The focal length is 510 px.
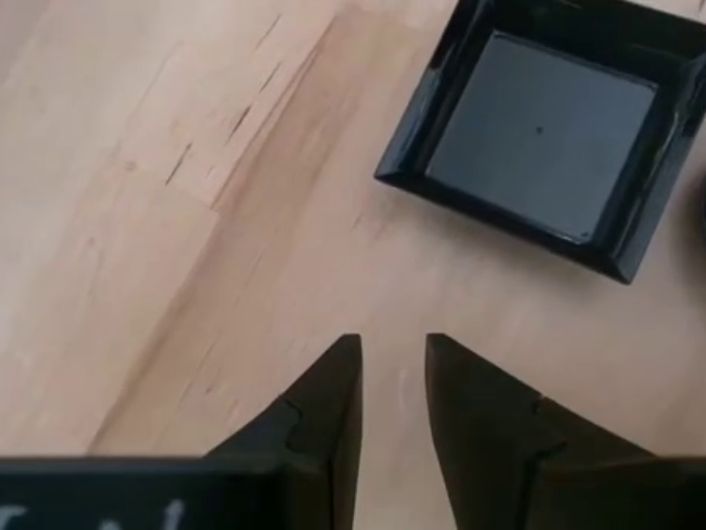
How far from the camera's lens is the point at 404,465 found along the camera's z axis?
0.124 meters

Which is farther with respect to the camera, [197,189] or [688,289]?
[197,189]

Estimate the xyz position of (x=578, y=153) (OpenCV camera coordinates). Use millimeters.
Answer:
(55, -27, 123)

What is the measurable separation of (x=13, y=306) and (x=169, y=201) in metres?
0.057

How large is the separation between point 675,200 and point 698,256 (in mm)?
15

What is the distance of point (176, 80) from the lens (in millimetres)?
151

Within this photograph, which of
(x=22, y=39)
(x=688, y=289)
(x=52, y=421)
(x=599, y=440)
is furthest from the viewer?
(x=22, y=39)

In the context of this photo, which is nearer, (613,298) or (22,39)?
(613,298)

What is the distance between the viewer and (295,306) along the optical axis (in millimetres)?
135

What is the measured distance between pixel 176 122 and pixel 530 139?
100 mm

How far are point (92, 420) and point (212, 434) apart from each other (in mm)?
36

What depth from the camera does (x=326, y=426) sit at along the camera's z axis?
6.6cm

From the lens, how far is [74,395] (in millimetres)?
141

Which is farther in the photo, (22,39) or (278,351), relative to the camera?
(22,39)

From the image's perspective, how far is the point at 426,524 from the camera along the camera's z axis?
0.122 meters

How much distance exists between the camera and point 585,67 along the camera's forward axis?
0.127 meters

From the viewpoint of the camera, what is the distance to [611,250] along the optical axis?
11.4cm

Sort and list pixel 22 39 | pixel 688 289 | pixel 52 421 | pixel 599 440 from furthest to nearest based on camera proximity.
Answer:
1. pixel 22 39
2. pixel 52 421
3. pixel 688 289
4. pixel 599 440

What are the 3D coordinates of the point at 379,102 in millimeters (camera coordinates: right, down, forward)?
(7, -45, 140)

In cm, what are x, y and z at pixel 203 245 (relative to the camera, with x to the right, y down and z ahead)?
(-4.2, -0.5, 14.2)

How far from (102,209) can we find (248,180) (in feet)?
0.151

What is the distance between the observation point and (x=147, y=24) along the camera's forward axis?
0.512 ft

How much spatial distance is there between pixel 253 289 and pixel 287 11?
0.082 metres
